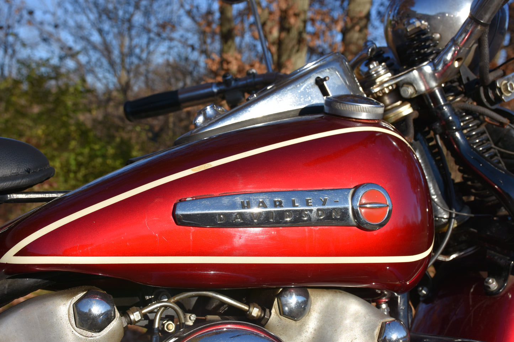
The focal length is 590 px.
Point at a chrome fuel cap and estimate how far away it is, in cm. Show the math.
Location: (354, 107)
Edge pixels: (324, 103), (383, 110)
Size in pixels = sqrt((383 - 324)**2 + (110 - 103)**2) = 59 px
Real size ~ 6.9 cm
Distance from the camera = focal length * real size / size in pixels = 590 * 6.9 / 59 = 69.0 cm
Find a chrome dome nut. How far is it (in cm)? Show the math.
Location: (94, 311)
Edge pixels: (77, 326), (111, 296)
Size in pixels = sqrt((111 - 77)**2 + (326 - 296)**2) = 45 px
Real size ~ 4.7 cm
Distance from the camera = focal length * real size / size in pixels = 590 * 4.7 / 45 = 61.6 cm
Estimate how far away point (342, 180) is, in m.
0.642
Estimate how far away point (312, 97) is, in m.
0.766
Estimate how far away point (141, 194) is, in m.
0.616
